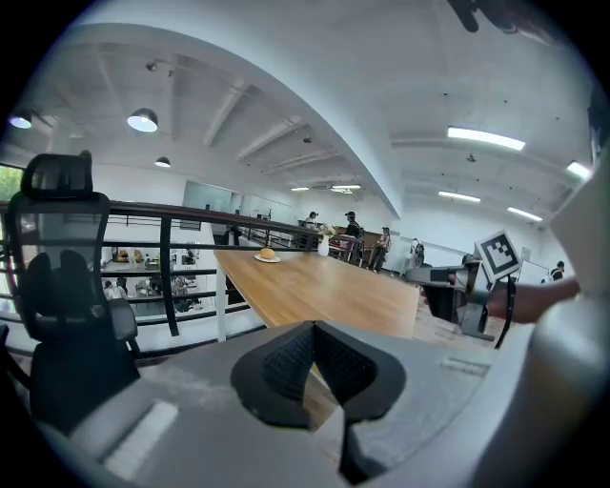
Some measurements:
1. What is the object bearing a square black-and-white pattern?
It is a white panel printed with a fiducial marker.
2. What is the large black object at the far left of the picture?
An office chair with a headrest.
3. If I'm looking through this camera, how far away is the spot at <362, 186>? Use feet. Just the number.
15.6
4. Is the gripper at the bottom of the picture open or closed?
It is partly open.
